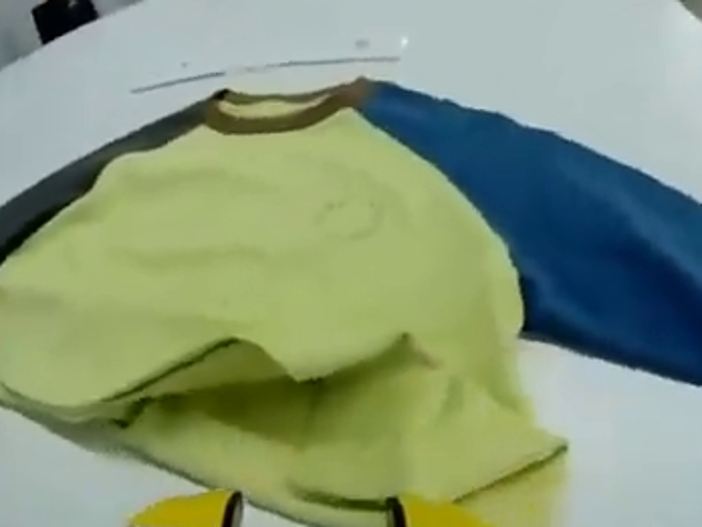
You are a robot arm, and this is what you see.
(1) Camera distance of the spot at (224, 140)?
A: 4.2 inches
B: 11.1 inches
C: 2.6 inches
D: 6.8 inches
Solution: B
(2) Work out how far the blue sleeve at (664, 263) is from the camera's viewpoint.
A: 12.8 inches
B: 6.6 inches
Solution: B
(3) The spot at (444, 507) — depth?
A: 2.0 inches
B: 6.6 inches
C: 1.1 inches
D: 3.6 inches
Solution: D
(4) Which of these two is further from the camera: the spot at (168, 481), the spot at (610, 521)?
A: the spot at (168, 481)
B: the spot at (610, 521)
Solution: A
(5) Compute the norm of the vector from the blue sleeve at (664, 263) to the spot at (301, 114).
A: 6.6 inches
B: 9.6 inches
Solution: B
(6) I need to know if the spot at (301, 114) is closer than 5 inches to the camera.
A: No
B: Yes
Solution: A
